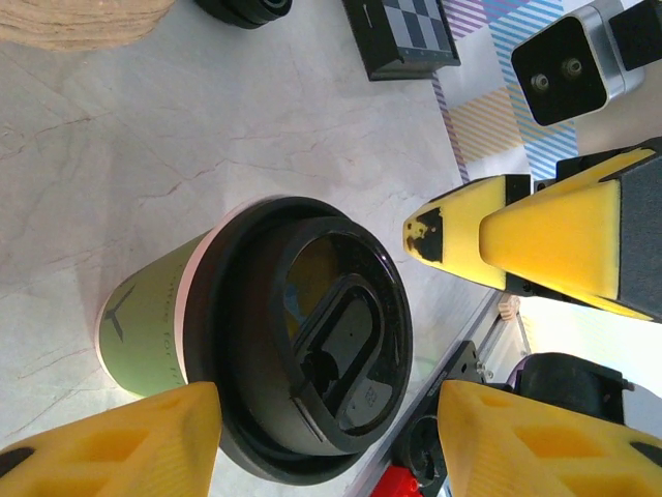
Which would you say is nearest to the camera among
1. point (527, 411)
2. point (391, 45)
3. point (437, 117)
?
point (527, 411)

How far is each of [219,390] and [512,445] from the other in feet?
0.224

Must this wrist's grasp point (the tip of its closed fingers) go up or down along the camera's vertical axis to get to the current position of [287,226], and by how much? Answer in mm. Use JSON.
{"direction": "up", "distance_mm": 42}

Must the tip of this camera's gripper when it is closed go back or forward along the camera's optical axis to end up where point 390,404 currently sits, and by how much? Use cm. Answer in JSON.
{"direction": "forward", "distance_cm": 3.8}

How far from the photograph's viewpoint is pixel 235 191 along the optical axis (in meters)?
0.267

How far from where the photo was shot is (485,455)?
6.8 cm

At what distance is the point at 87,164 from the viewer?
0.654 ft

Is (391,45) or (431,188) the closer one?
(391,45)

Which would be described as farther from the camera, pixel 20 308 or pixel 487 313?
pixel 487 313

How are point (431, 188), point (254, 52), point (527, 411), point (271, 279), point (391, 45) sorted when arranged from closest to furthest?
point (527, 411) < point (271, 279) < point (254, 52) < point (391, 45) < point (431, 188)

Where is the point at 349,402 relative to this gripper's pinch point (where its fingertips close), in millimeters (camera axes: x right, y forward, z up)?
(6, 23, -8)

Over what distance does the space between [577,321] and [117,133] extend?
0.664 meters

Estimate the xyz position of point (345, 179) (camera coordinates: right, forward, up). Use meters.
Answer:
(0.019, 0.365, 0.063)

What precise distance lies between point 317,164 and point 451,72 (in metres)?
0.393

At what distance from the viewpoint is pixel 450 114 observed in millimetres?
633

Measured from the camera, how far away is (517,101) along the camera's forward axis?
57.5 centimetres

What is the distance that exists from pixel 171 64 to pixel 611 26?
228 mm

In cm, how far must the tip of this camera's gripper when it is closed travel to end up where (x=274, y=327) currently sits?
2.2

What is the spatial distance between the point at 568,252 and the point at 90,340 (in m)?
0.197

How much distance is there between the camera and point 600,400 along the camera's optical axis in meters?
0.313

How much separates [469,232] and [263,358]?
5.27 inches

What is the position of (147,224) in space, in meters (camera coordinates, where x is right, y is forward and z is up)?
(-0.095, 0.217, 0.014)

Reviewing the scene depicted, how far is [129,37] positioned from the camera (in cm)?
17.7

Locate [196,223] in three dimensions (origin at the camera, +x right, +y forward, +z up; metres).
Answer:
(-0.076, 0.240, 0.016)

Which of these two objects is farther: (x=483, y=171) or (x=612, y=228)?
(x=483, y=171)

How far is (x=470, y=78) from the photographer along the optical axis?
0.600 meters

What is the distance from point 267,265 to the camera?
10.8cm
